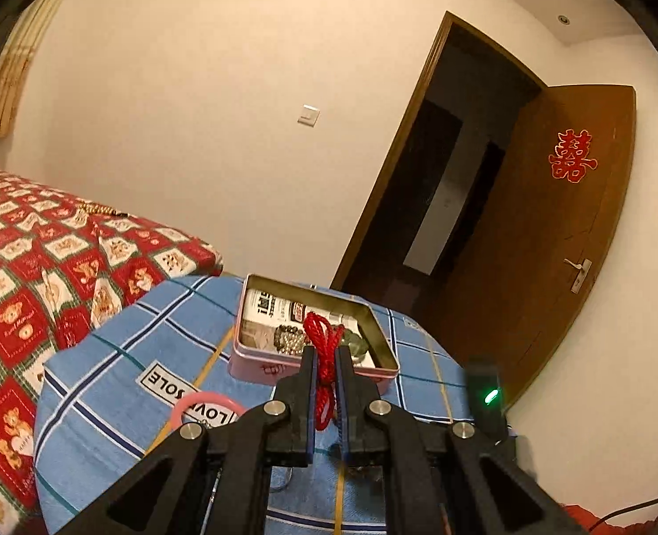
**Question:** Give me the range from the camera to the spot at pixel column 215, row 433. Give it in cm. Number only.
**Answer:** 6.6

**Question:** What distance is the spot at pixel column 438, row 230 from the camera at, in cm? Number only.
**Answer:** 314.6

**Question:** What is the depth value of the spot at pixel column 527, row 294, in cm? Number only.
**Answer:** 106.1

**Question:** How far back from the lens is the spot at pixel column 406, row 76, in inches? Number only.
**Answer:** 44.5

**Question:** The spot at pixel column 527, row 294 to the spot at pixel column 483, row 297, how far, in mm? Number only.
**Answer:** 344

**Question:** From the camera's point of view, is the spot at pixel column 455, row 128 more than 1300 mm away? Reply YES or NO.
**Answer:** YES.

